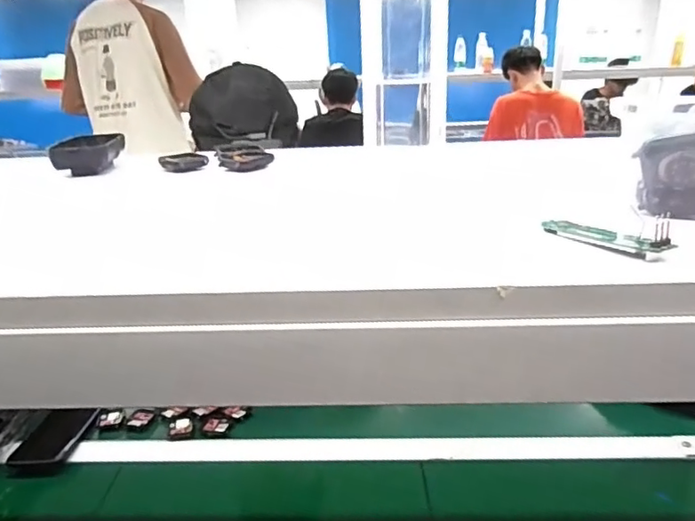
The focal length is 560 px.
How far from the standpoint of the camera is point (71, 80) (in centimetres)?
198.5

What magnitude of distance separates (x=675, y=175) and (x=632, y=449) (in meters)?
0.599

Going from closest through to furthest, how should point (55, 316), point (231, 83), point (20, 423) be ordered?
point (55, 316), point (20, 423), point (231, 83)

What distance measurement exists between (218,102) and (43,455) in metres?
0.579

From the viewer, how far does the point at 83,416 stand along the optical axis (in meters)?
0.819

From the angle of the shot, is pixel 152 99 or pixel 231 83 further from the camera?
pixel 152 99

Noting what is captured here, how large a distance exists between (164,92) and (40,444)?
1516 millimetres

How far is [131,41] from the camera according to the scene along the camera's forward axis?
190.2cm

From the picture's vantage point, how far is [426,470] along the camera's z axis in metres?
0.732

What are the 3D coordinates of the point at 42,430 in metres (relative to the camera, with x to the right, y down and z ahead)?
(-0.439, 0.245, 0.800)

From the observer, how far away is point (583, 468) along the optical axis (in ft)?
2.458

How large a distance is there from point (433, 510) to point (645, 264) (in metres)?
0.515

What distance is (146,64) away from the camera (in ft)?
6.302

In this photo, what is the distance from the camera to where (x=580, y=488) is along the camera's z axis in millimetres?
745

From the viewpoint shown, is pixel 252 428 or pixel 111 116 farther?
pixel 111 116

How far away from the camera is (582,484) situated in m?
0.747

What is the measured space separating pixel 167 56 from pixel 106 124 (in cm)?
32.7

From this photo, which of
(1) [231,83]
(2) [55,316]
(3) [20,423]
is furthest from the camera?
(1) [231,83]

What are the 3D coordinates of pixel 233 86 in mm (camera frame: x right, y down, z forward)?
(-186, -283, 905)

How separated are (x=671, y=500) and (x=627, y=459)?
0.093 meters

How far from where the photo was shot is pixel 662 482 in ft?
2.478

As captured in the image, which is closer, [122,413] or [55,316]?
[55,316]

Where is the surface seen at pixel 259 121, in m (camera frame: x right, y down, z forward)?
(-0.143, -0.225, 0.899)
